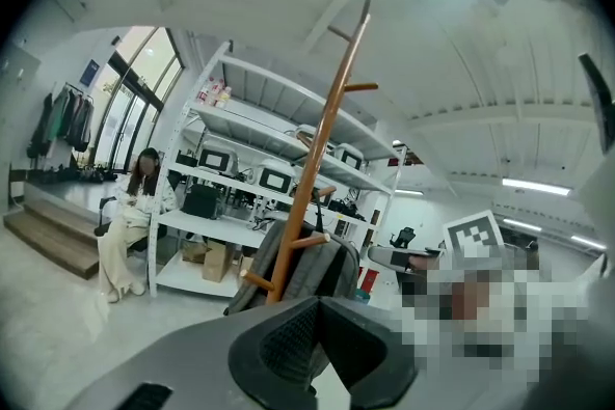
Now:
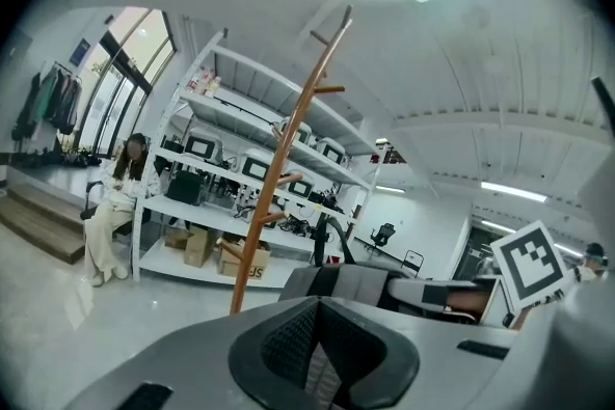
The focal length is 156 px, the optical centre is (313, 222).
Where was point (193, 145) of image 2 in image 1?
[207, 158]
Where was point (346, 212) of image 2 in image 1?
[367, 219]
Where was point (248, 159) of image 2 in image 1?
[265, 170]
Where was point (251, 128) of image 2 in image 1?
[266, 137]
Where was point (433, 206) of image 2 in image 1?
[453, 206]
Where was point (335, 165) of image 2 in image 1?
[354, 171]
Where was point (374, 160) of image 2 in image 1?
[393, 163]
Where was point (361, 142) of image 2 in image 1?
[378, 146]
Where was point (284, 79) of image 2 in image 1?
[296, 85]
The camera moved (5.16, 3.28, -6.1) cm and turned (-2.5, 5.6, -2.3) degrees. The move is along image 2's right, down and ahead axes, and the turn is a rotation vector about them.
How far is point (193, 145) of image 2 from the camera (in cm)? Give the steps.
Same point in image 1: (207, 158)
Lens distortion: too large to triangulate
Depth ≈ 98.5 cm
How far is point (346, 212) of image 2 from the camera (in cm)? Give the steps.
Same point in image 1: (367, 219)
Lens distortion: small
Without the rotation = (367, 219) rotated by (2.5, -5.6, 2.3) degrees = (351, 214)
Shift in x = 351 − 346 = 5 px, too small to triangulate
Depth ≈ 216.4 cm
